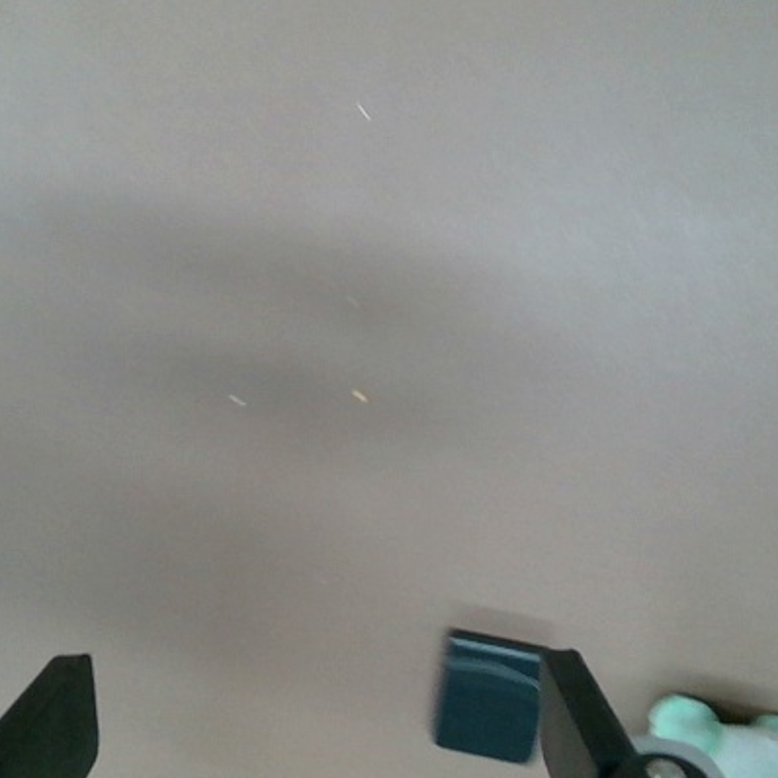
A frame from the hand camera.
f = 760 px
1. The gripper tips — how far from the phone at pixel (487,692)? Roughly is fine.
Around 39 cm, I'd say.
